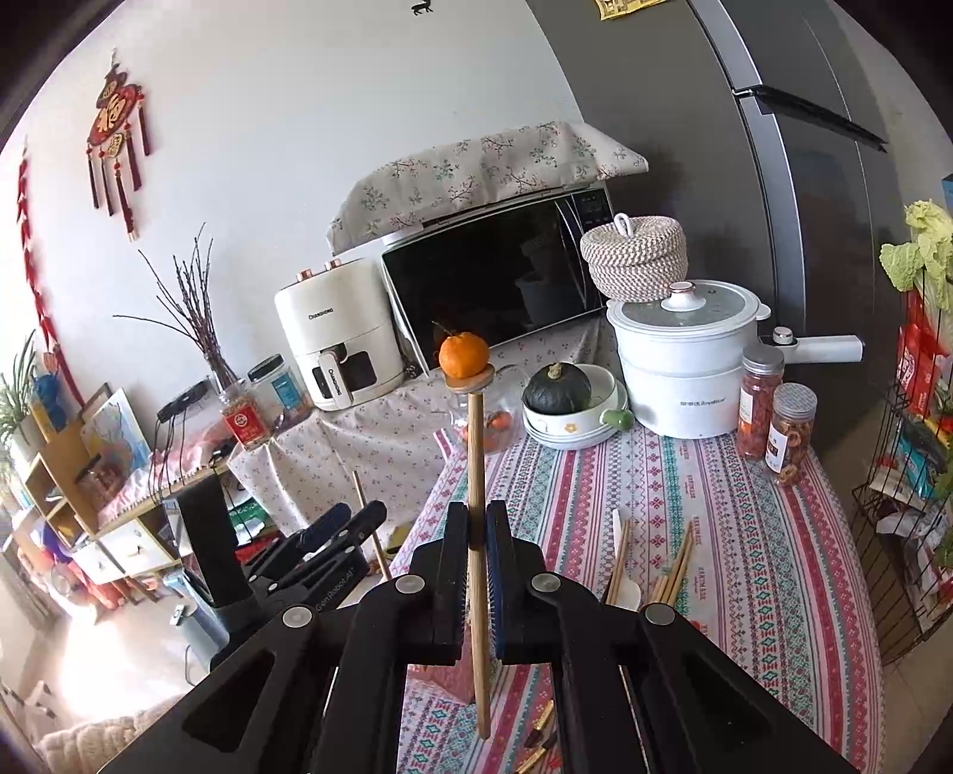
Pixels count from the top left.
Operator: Judging by the image, how wide do you think the dark squash at (560,388) is? Roughly is fine.
Robot: 10 centimeters
Operator: How far is the white pot at (679,345) from me, looking through this camera? Roughly is fine.
Robot: 39 centimeters
Operator: Quick one: depth of the dark squash at (560,388)? Roughly is fine.
Robot: 52 centimeters
